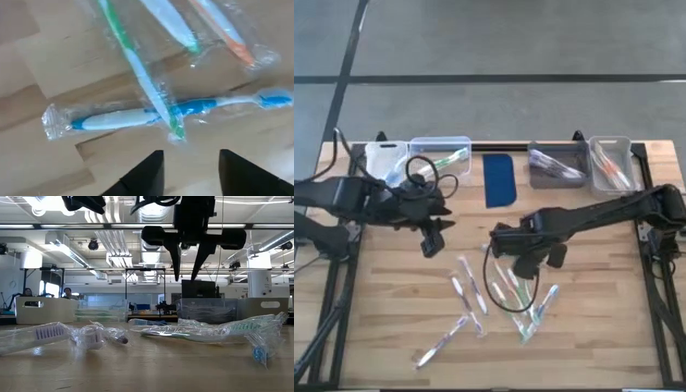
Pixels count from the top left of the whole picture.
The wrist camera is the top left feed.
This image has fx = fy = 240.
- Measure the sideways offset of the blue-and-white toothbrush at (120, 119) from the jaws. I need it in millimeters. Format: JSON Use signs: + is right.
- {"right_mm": -53}
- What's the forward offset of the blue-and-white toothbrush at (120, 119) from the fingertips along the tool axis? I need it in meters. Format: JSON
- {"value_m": 0.082}
